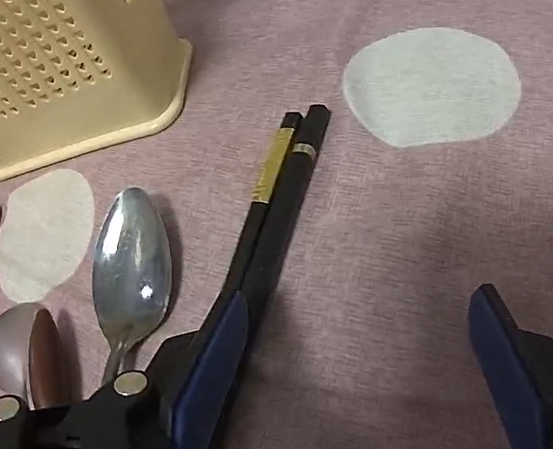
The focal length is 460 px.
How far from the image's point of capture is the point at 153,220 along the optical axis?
157 millimetres

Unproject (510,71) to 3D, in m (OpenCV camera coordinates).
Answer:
(0.090, -0.059, 0.154)

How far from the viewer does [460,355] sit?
0.116 meters

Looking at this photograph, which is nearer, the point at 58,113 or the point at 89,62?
the point at 89,62

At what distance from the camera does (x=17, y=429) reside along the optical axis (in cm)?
6.4

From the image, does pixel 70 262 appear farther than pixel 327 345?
Yes

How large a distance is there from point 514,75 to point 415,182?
63 millimetres

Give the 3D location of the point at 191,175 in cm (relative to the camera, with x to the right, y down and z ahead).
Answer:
(-3.3, -1.9, 17.7)

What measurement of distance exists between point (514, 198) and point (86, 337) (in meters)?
0.158

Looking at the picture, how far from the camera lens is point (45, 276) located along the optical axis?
0.591ft

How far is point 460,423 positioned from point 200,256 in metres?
0.100

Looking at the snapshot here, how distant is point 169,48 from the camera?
199 mm

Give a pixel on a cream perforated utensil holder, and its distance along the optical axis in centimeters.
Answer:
(6, 31), 14.5 centimeters

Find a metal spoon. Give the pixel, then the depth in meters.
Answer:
(131, 261), 0.152 meters

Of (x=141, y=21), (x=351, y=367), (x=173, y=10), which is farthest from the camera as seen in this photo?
(x=173, y=10)

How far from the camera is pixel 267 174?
16.2 centimetres

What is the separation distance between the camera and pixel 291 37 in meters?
0.202

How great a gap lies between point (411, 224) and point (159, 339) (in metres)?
0.091

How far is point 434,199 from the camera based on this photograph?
0.140m
